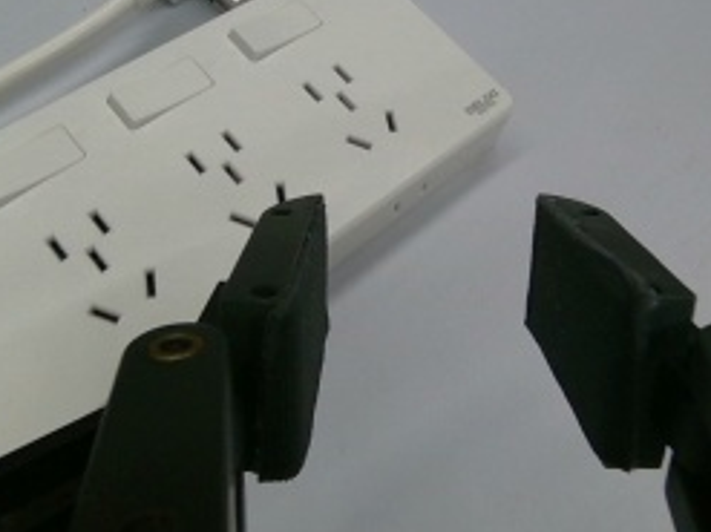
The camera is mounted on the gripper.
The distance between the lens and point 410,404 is 7 inches.
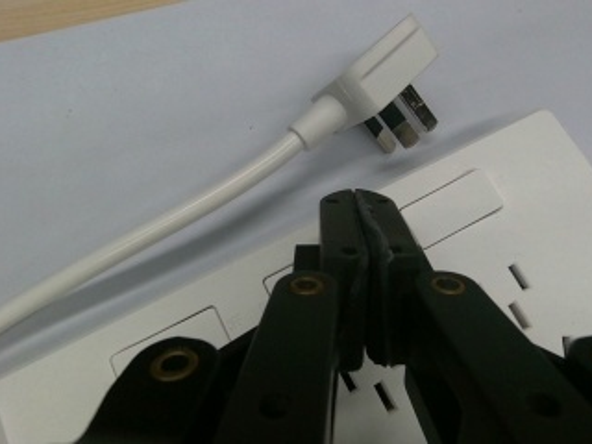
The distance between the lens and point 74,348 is 4 inches.
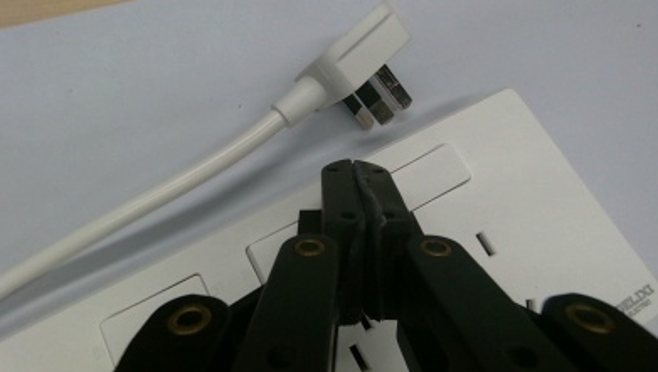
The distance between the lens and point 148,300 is 4 inches.
